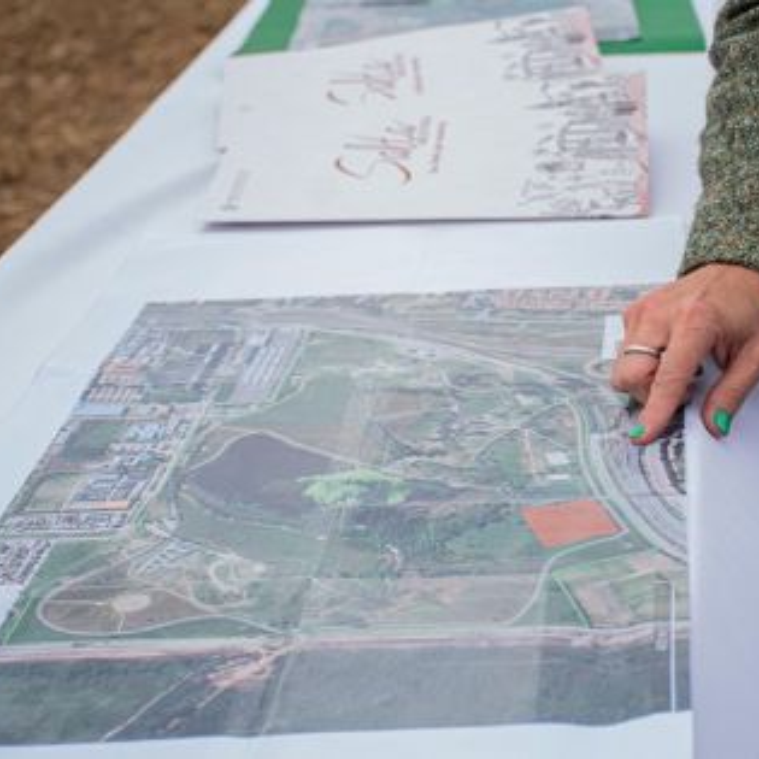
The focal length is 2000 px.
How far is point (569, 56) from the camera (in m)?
1.577
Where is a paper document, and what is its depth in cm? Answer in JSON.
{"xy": [324, 540], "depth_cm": 105.3}
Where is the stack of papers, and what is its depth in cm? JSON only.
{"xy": [434, 128], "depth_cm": 148.8}
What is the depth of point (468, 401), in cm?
115.9
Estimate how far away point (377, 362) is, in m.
1.206
